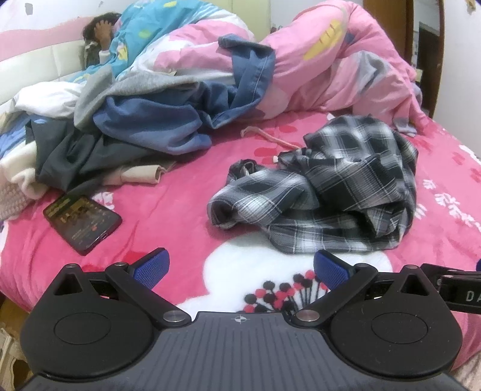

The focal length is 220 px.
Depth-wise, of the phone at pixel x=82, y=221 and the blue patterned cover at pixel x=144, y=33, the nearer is the phone.
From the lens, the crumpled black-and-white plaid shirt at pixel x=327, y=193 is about 231 mm away.
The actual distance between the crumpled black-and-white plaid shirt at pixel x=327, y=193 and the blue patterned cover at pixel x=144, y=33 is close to 889 mm.
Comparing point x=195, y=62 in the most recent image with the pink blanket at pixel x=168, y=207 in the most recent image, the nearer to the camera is the pink blanket at pixel x=168, y=207 in the most recent image.
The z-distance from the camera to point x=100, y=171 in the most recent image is 300 mm.
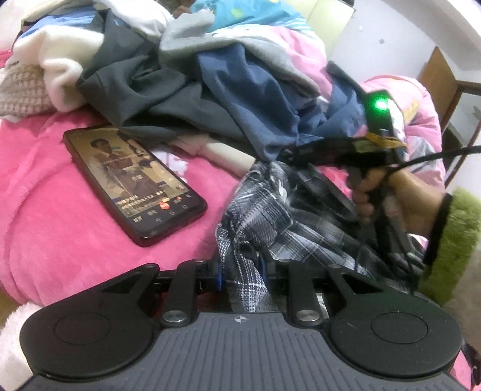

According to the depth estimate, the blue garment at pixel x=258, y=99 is 256 mm from the camera.
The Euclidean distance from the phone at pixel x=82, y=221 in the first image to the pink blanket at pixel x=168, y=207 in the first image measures 126 mm.
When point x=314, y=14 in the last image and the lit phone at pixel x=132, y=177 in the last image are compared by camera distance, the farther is point x=314, y=14 in the last image.
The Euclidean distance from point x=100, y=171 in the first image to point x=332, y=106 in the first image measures 617 mm.
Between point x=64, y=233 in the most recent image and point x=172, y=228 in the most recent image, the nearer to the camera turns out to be point x=64, y=233 in the most recent image.
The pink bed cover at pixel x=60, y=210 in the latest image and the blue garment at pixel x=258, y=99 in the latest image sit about 238 mm from each other.
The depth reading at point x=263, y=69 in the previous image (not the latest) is 420 mm.
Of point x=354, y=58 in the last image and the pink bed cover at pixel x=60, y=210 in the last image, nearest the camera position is the pink bed cover at pixel x=60, y=210 in the last image.
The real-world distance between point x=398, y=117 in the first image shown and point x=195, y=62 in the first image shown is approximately 611 mm.
